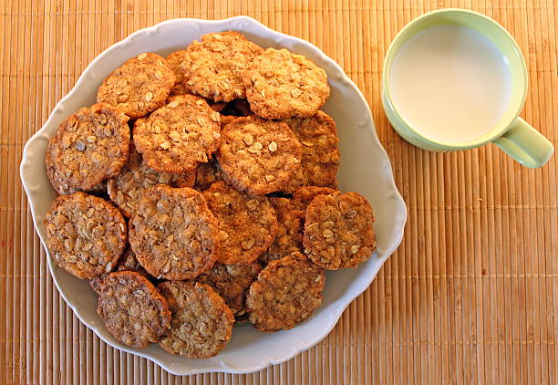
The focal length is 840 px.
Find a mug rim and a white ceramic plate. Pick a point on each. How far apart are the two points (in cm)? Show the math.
Mug rim: pixel (410, 127), depth ≈ 54.2 cm
White ceramic plate: pixel (351, 178), depth ≈ 58.3 cm
Difference in the image plane ≈ 4.7 cm
Depth difference = 58.3 - 54.2 = 4.1 cm
Total distance = sqrt(difference in the image plane^2 + depth difference^2) = sqrt(4.7^2 + 4.1^2) = 6.2 cm
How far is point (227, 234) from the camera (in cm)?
54.6
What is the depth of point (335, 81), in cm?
57.1
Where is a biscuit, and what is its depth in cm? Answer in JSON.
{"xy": [174, 233], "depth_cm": 54.4}
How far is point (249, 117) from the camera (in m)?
0.553
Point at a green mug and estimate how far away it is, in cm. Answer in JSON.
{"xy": [510, 118], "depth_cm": 54.0}
